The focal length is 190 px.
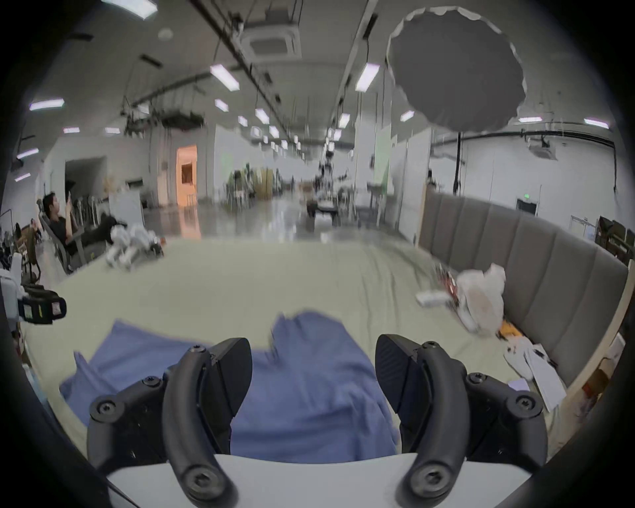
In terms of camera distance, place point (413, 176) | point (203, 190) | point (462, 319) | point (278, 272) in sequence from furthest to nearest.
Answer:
point (203, 190) → point (413, 176) → point (278, 272) → point (462, 319)

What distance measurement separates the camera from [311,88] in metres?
5.03

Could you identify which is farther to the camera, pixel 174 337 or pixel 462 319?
pixel 462 319

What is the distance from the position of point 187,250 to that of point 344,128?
737.4 cm

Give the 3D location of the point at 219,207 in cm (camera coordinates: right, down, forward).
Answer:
(-309.5, -148.9, 527.7)

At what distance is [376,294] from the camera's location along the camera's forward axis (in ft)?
1.89

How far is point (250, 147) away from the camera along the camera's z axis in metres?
6.32

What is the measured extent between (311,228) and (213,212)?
122.36 inches

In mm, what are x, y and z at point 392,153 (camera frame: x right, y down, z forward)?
(1601, -2167, 3479)

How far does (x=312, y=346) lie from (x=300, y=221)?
3.59 metres

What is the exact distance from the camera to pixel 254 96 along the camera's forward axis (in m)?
4.93

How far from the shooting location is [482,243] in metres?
0.56

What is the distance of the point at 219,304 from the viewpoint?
0.47 metres

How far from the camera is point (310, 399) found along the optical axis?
0.856 ft

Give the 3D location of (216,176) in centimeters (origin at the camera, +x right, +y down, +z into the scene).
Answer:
(-371.6, -285.0, 587.2)

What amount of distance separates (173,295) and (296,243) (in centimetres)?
64.1

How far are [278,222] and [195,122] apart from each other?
552.3cm

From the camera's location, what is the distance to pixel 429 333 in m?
0.41

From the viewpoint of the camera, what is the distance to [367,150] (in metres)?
5.09

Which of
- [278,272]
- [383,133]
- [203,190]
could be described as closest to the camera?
[278,272]

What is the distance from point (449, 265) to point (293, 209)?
15.196ft

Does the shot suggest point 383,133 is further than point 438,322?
Yes

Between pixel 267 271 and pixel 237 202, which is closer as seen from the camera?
pixel 267 271
